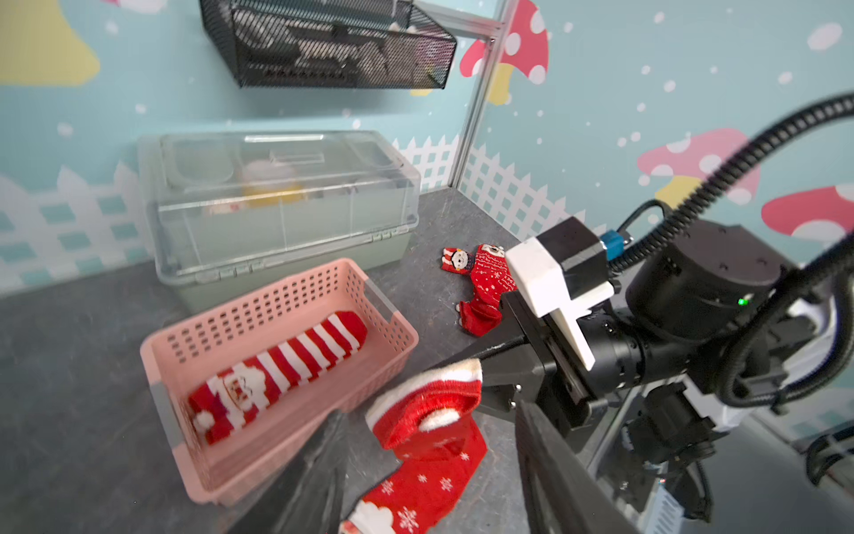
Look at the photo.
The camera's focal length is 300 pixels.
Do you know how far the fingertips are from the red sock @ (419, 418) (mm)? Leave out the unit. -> 82
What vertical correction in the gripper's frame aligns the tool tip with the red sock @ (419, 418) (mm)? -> down: 64
